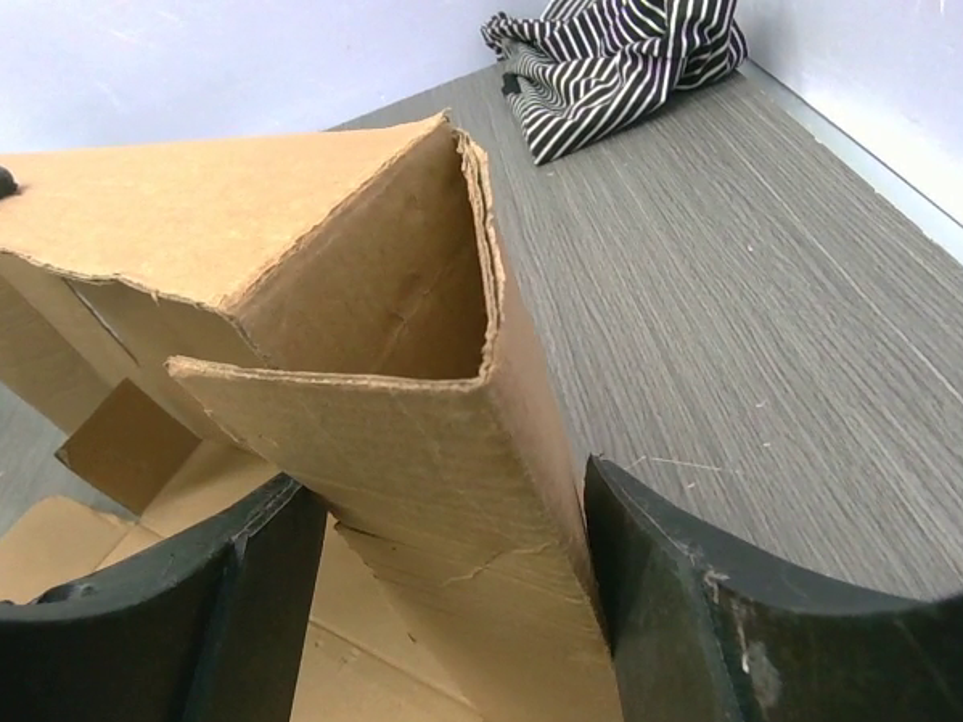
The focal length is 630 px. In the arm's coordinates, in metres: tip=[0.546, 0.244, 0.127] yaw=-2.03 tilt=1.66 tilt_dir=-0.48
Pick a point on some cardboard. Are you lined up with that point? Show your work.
Cardboard: pixel (364, 716)
Going straight down, the gripper lands at: (451, 468)
Error right in the picture ≈ -0.067 m
Error up in the picture ≈ -0.013 m
Picture right, in the arm's axes = (cos(yaw), sin(yaw)) = (cos(-2.03), sin(-2.03)) = (-0.443, -0.896)
Picture up, in the arm's axes = (-sin(yaw), cos(yaw)) = (0.896, -0.443)
Move = error right × picture right + error up × picture up = -0.067 × (-0.443, -0.896) + (-0.013) × (0.896, -0.443) = (0.018, 0.066) m
Target = tip + move = (0.546, 0.244) + (0.018, 0.066) = (0.564, 0.310) m
Length of the move = √(0.018² + 0.066²) = 0.068 m
Lined up (within 0.02 m)? 0.068 ≥ 0.02, so no
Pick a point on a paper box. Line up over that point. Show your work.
Paper box: pixel (317, 282)
Going straight down, the gripper lands at: (451, 468)
Error right in the picture ≈ -0.001 m
Error up in the picture ≈ -0.017 m (measured in the arm's xy plane; from this camera angle, the point appears above the landing spot)
Picture right, in the arm's axes = (cos(yaw), sin(yaw)) = (cos(-2.03), sin(-2.03)) = (-0.443, -0.896)
Picture up, in the arm's axes = (-sin(yaw), cos(yaw)) = (0.896, -0.443)
Move = error right × picture right + error up × picture up = -0.001 × (-0.443, -0.896) + (-0.017) × (0.896, -0.443) = (-0.015, 0.008) m
Target = tip + move = (0.546, 0.244) + (-0.015, 0.008) = (0.531, 0.252) m
Length of the move = √((-0.015)² + 0.008²) = 0.017 m
Already lined up (within 0.02 m)? 0.017 < 0.02, so yes
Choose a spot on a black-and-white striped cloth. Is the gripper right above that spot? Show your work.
Black-and-white striped cloth: pixel (592, 65)
Going straight down, the gripper lands at: (451, 468)
Error right in the picture ≈ 0.087 m
Error up in the picture ≈ 0.427 m
Picture right, in the arm's axes = (cos(yaw), sin(yaw)) = (cos(-2.03), sin(-2.03)) = (-0.443, -0.896)
Picture up, in the arm's axes = (-sin(yaw), cos(yaw)) = (0.896, -0.443)
Move = error right × picture right + error up × picture up = 0.087 × (-0.443, -0.896) + 0.427 × (0.896, -0.443) = (0.344, -0.267) m
Target = tip + move = (0.546, 0.244) + (0.344, -0.267) = (0.890, -0.023) m
Length of the move = √(0.344² + (-0.267)²) = 0.435 m
Lined up (within 0.02 m)? 0.435 ≥ 0.02, so no
